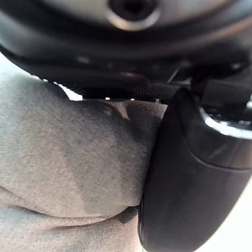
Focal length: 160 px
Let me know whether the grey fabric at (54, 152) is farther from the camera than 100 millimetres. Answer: nope
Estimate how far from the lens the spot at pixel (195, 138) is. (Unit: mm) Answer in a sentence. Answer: I'd estimate 53 millimetres.
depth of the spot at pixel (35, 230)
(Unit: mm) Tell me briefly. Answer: Depth: 69 millimetres.
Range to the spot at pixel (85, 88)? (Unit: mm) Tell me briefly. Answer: 71 millimetres or so.
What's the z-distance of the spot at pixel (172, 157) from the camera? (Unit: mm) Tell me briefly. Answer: Roughly 59 millimetres from the viewpoint.
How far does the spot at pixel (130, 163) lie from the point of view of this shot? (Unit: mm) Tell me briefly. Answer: 66 millimetres or so.
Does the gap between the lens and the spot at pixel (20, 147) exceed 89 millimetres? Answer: nope
